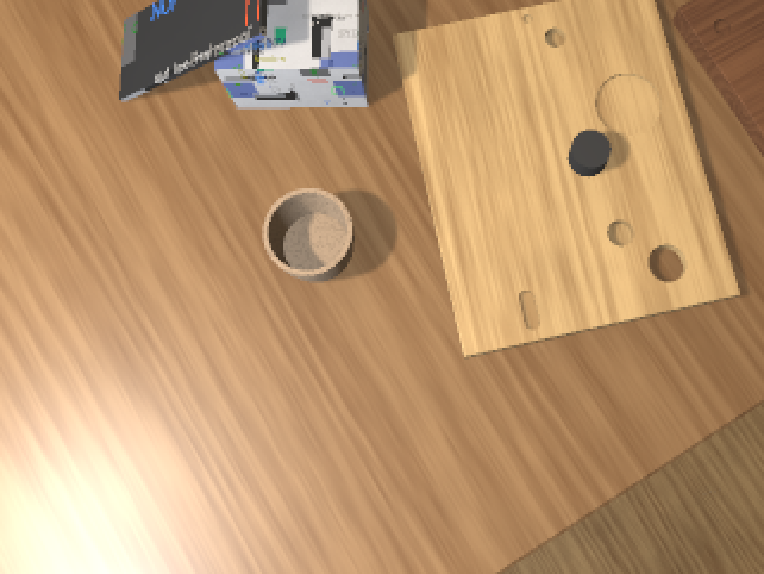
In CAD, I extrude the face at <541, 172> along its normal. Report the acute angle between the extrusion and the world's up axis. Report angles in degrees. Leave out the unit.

0

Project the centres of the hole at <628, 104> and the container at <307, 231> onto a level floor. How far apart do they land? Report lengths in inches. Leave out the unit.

8.6

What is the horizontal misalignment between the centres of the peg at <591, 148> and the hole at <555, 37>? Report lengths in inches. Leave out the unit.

3.3

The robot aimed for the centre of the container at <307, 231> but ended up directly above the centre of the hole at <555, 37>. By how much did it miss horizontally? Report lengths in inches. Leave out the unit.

8.1

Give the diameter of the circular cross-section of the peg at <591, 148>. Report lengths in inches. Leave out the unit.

1.0

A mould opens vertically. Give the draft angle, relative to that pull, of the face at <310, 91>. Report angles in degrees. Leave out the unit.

0

